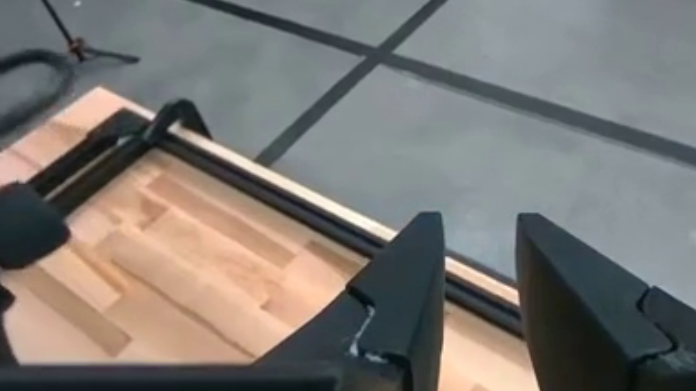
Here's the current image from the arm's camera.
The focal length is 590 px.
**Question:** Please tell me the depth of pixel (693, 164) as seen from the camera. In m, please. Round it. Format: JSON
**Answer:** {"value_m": 1.67}

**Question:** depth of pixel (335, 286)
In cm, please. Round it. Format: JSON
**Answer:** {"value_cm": 60}

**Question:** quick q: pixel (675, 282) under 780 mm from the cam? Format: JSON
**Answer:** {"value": false}

